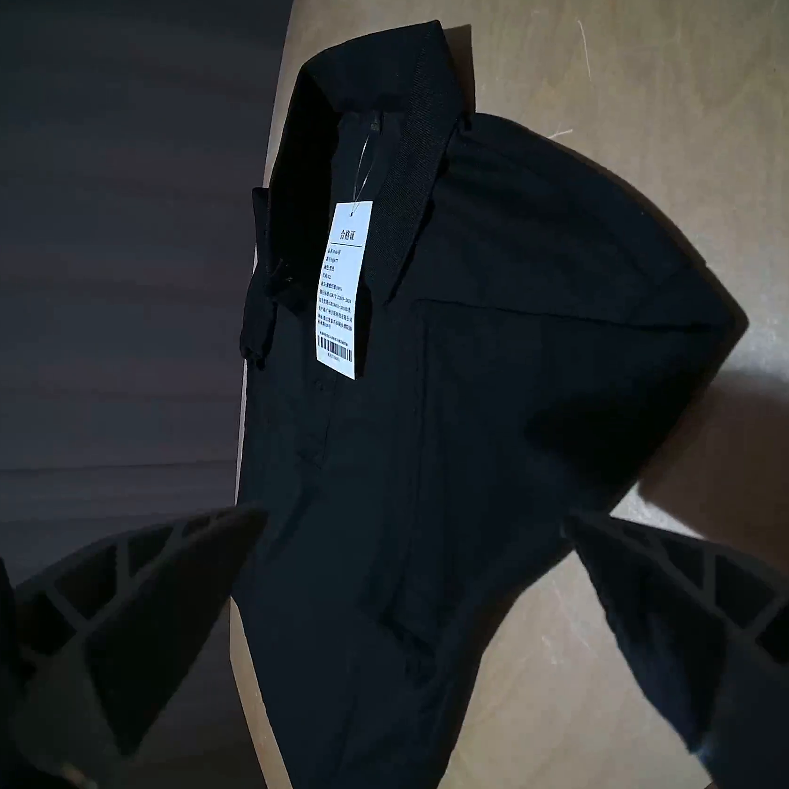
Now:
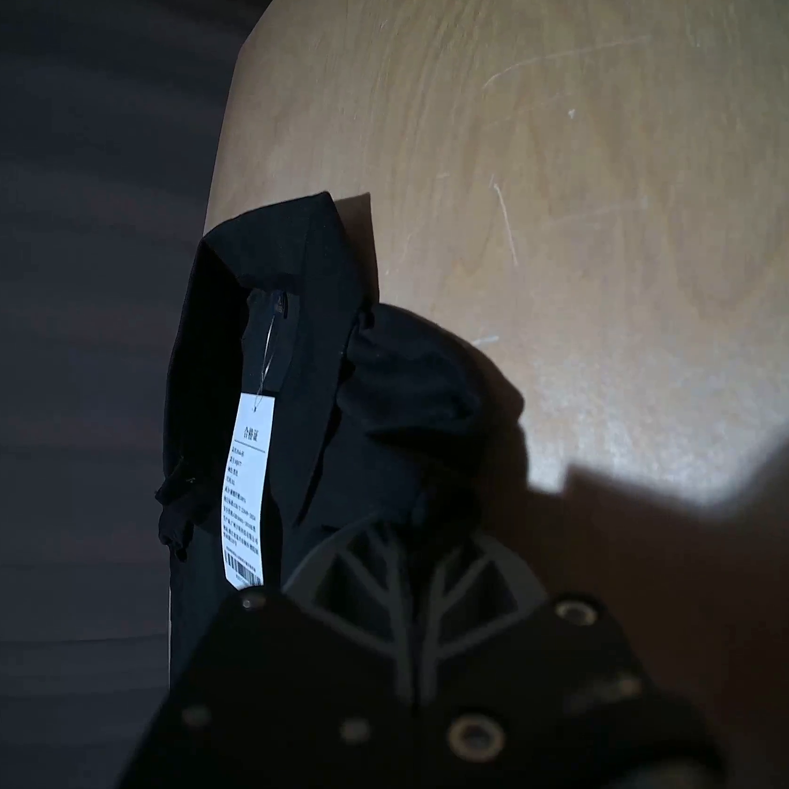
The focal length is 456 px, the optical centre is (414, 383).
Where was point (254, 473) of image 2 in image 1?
[350, 266]
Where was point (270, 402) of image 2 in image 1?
[367, 205]
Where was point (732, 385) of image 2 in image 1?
[717, 151]
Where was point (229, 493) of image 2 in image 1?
[324, 286]
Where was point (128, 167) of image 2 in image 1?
[192, 9]
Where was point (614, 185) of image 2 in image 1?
[661, 27]
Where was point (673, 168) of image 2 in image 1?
[698, 19]
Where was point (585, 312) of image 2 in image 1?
[634, 110]
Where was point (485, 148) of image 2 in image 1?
out of view
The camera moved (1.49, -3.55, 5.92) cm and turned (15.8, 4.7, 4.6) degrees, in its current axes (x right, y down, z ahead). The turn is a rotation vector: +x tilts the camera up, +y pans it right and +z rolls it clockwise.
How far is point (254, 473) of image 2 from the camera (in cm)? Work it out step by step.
In image 1: (350, 266)
Lens distortion: small
Without the rotation = (350, 266) rotated by (-15.8, -4.7, -4.6) degrees = (310, 400)
Shift in y = 400 - 473 = -73 px
Pixels from centre = 400 - 383 = 17 px
Depth = (focal length * move down - pixels from centre * move ahead) / shift = (456 * (-3.55) - 17 * 5.92) / (-73) = (-1618.8 - 100.64) / (-73) = -1719.44 / (-73) = 23.6 cm
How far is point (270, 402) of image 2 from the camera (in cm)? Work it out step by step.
In image 1: (367, 205)
Lens distortion: small
Without the rotation = (367, 205) rotated by (-15.8, -4.7, -4.6) degrees = (324, 343)
Shift in y = 343 - 402 = -59 px
Pixels from centre = 343 - 383 = -40 px
Depth = (focal length * move down - pixels from centre * move ahead) / shift = (456 * (-3.55) - (-40) * 5.92) / (-59) = (-1618.8 - (-236.8)) / (-59) = -1382 / (-59) = 23.4 cm
